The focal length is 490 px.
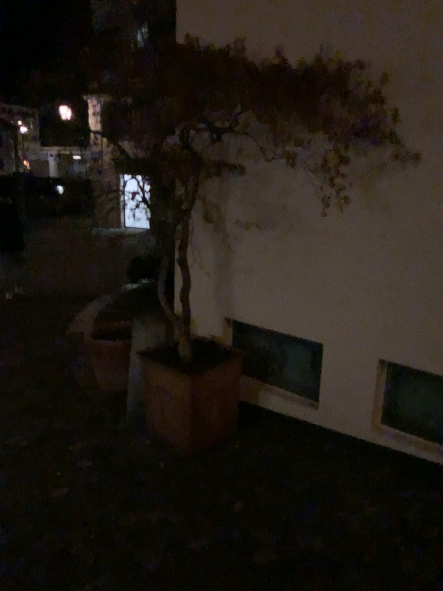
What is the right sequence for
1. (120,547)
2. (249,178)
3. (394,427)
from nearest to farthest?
(120,547) < (394,427) < (249,178)

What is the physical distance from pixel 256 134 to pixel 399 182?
35.6 inches

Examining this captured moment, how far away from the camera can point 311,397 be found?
3.04m

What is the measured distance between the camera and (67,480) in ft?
8.65

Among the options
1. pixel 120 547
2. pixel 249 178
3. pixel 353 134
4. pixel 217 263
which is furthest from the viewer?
pixel 217 263

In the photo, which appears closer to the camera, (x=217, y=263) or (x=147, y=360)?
(x=147, y=360)

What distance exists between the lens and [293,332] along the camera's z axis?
2.99m

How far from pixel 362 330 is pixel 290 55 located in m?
1.58

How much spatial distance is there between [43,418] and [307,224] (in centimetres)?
223

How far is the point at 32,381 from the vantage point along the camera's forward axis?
414 cm

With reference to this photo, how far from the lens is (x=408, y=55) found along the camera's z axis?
2.31 m

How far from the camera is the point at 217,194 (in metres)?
3.13

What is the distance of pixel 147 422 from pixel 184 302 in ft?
2.67

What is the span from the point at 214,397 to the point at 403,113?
5.95 feet

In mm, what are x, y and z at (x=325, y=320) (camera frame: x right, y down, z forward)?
(611, 186, 2834)

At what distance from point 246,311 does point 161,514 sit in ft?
4.52

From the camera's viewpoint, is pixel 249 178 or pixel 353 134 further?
pixel 249 178

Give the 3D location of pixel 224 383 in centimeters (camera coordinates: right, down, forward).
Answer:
(2, 56, 289)

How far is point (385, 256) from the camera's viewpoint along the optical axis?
2.54m

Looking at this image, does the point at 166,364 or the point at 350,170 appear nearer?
the point at 350,170

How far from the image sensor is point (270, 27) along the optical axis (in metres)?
2.75

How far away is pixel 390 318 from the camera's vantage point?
101 inches

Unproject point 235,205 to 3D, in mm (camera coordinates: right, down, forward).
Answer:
(95, -534, 3109)
